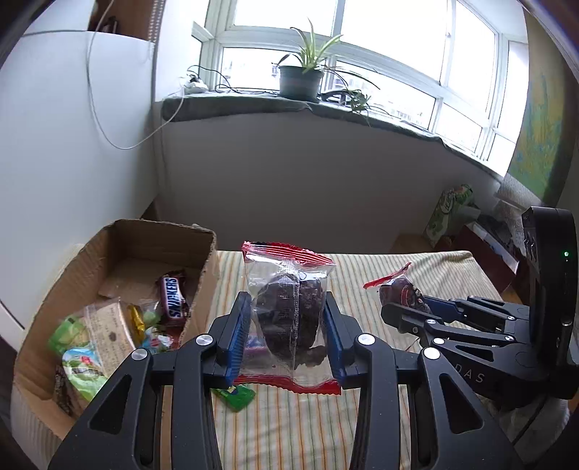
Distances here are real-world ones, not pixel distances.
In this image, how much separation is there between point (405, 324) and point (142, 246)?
1.030 ft

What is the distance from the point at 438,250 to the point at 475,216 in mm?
258

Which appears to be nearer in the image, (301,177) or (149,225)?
(149,225)

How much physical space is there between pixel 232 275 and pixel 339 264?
155 millimetres

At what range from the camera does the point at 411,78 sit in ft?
3.47

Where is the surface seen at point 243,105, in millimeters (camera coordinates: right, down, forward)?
(-118, -382, 540)

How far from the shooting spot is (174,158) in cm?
61.1

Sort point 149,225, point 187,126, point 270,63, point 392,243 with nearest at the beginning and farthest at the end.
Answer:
point 149,225 → point 187,126 → point 392,243 → point 270,63

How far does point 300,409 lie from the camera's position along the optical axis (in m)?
0.16

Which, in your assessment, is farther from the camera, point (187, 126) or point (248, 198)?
point (248, 198)

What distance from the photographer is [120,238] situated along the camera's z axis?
25.1 centimetres

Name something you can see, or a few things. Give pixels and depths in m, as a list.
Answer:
- cardboard box (119, 275): 0.237 m

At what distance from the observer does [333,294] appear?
277 millimetres

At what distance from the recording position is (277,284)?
0.342 ft

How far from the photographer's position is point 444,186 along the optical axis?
0.75m

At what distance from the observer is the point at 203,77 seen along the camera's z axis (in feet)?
2.86

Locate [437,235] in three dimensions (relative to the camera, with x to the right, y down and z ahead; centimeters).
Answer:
(66.8, -2.1, 81.3)

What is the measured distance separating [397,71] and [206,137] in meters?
1.37
